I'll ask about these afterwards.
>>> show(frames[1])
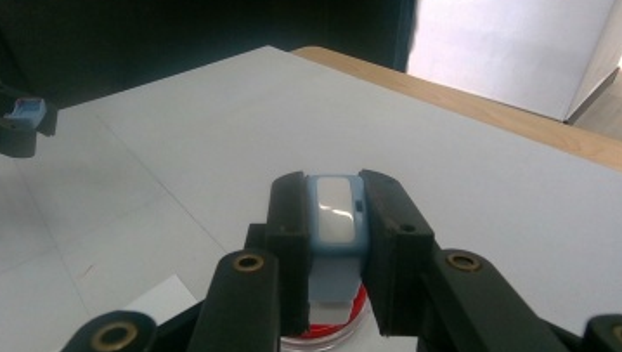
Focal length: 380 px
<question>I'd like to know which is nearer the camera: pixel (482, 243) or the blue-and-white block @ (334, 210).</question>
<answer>the blue-and-white block @ (334, 210)</answer>
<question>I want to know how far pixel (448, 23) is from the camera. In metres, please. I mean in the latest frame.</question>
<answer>1.53m</answer>
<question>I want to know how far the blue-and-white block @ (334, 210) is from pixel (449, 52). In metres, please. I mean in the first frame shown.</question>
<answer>1.69m</answer>
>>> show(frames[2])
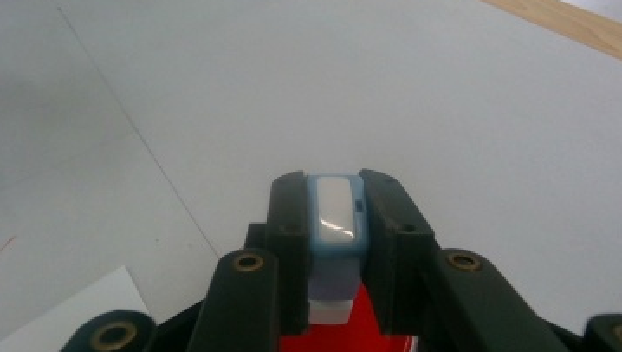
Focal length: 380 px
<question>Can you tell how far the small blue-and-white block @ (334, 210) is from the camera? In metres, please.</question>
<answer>0.09m</answer>
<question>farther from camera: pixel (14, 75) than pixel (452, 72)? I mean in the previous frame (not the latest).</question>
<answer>no</answer>
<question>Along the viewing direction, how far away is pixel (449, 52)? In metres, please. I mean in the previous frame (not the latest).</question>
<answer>1.59m</answer>
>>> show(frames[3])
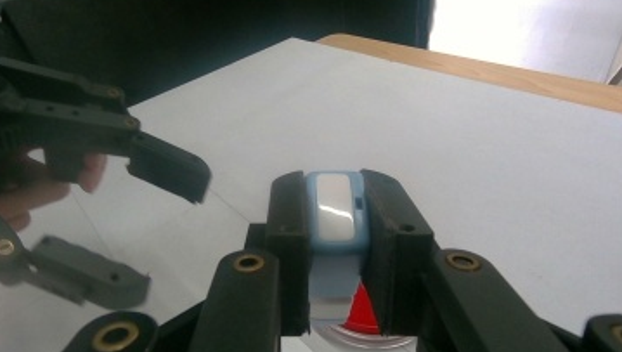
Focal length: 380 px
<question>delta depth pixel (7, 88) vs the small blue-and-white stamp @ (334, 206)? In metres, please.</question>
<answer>0.07m</answer>
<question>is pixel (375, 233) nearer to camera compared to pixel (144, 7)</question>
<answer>yes</answer>
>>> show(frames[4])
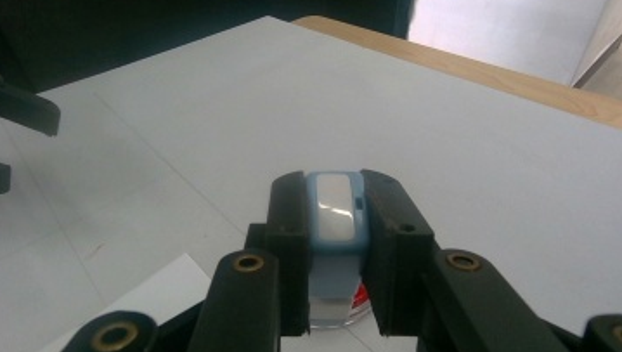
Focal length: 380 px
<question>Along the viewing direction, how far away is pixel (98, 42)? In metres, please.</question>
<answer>0.99m</answer>
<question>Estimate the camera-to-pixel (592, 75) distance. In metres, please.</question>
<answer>1.62m</answer>
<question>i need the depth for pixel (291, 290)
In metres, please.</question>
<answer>0.08m</answer>
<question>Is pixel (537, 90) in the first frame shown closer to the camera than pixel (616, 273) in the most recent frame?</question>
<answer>no</answer>
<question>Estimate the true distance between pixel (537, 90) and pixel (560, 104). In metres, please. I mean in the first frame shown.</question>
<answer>0.10m</answer>
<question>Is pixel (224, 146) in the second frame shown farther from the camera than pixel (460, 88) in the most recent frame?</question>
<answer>no</answer>
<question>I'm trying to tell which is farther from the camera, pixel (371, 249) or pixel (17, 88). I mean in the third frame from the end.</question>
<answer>pixel (17, 88)</answer>
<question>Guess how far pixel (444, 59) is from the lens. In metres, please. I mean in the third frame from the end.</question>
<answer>0.27m</answer>
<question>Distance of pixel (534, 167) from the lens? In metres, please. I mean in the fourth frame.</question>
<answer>0.29m</answer>
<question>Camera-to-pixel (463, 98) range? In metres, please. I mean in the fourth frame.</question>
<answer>0.38m</answer>
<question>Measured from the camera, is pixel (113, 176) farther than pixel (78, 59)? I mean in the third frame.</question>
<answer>no</answer>
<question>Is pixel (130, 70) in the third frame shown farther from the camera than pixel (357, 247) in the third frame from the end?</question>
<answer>yes</answer>
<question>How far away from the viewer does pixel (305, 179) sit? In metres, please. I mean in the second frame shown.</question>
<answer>0.10m</answer>
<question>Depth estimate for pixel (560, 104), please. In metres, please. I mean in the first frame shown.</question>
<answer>1.46m</answer>
